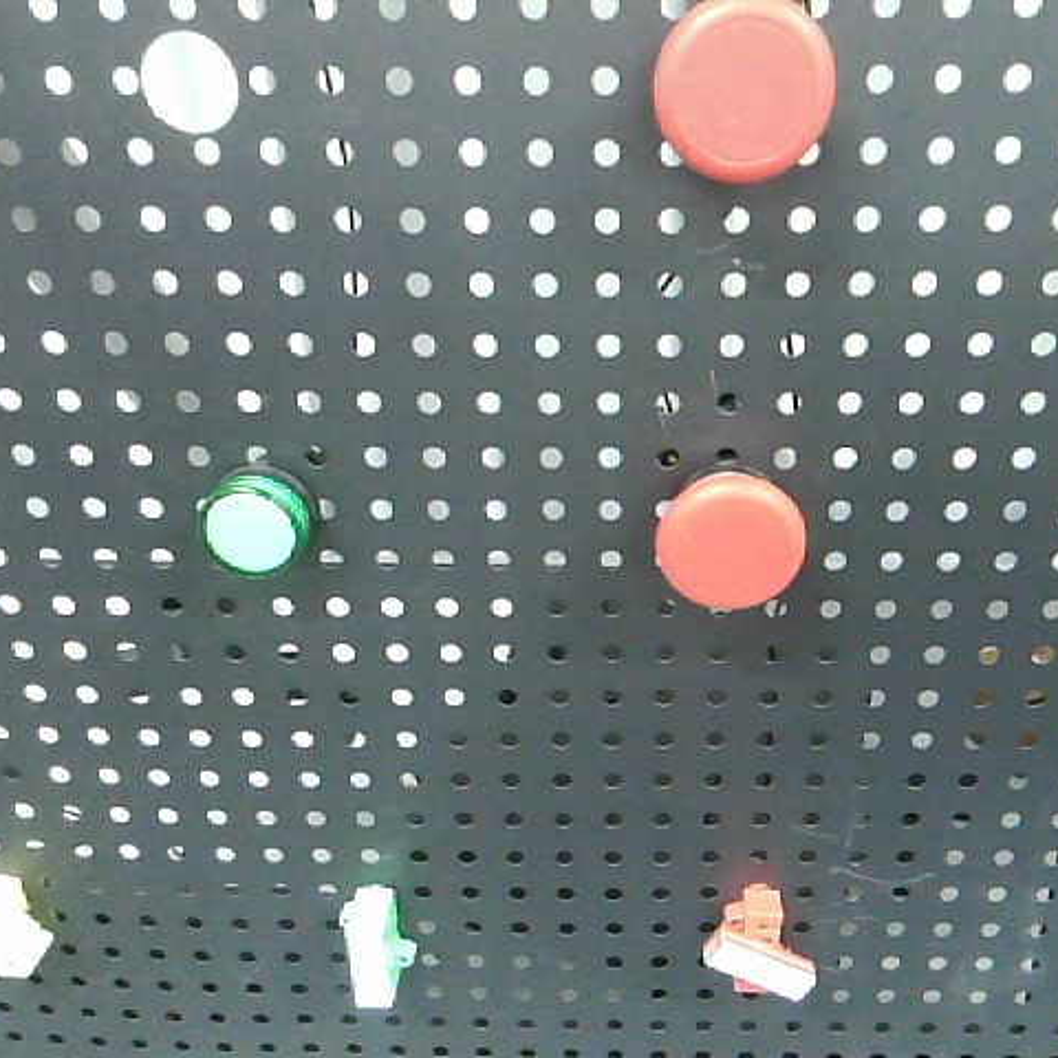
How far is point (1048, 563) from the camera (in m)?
0.31
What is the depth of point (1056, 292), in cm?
27.2
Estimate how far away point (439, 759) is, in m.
0.34
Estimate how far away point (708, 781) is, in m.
0.34
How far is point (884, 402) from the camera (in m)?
0.28
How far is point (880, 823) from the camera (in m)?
0.35
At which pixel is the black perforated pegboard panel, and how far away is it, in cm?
(1026, 741), 33.5 cm
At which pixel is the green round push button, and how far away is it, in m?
(250, 523), 0.287 m
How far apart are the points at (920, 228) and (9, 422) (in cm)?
24.3
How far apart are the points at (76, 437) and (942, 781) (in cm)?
27.4
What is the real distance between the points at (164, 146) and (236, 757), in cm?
18.2
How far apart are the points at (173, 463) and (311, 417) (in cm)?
4.3
